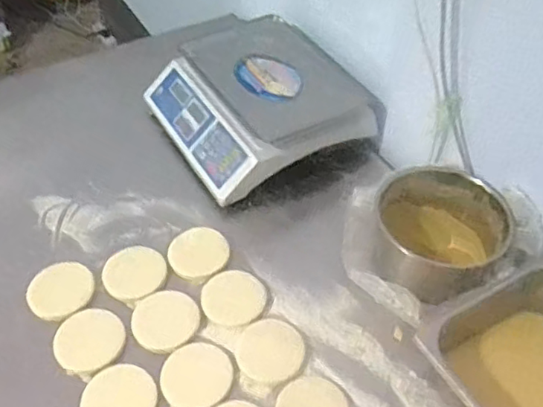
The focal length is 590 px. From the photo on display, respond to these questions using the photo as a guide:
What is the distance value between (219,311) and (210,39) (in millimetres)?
604

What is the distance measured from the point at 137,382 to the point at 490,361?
1.628ft

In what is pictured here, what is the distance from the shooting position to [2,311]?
2.840 feet

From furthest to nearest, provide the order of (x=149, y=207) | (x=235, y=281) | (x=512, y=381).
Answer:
(x=149, y=207), (x=235, y=281), (x=512, y=381)

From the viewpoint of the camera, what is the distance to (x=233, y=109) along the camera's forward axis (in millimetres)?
1056

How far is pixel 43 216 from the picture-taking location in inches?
39.04

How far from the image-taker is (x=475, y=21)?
85.1 cm

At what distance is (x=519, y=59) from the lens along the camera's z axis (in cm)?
88.2

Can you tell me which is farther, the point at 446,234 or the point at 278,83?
the point at 278,83

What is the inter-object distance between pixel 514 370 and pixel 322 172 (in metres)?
0.46

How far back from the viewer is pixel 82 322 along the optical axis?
33.61 inches

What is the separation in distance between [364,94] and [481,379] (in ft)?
1.70

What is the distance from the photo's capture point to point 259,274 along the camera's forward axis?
35.86 inches

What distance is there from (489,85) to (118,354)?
68.0cm

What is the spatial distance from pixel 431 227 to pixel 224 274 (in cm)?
35.4

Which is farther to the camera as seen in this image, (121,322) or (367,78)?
(367,78)

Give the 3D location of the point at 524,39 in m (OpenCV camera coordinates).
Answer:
(0.368, -0.240, 0.862)

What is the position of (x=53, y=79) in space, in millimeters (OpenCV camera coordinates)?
(-496, -282, 1340)

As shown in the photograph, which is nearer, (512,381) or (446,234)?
(512,381)

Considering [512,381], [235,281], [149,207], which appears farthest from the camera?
[149,207]

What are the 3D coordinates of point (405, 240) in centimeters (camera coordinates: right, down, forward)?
(22.9, 6.4, 101.0)

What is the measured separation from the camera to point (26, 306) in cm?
86.7

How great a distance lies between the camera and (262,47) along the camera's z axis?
46.50 inches
